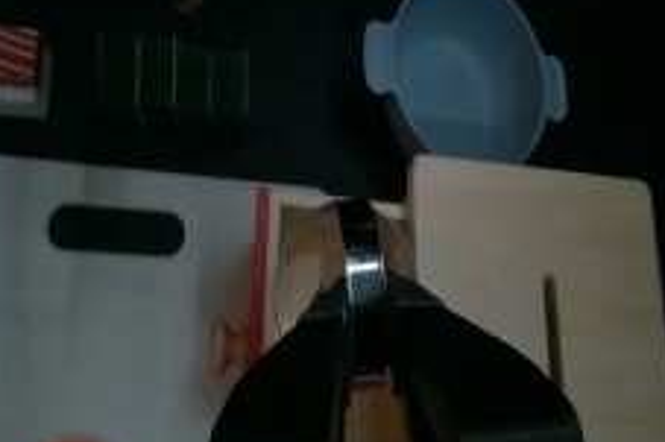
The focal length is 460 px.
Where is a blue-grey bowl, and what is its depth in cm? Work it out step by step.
Pixel: (467, 68)
Edge pixels: (395, 129), (528, 27)
Size in pixels = √((528 − 395)² + (129 − 27)²) = 168 px
Real size ≈ 12.2 cm
Depth = focal length × real size / size in pixels = 460 × 12.2 / 168 = 33.4 cm
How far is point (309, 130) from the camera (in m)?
0.336
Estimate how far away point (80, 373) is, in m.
0.273
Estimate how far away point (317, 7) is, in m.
0.356
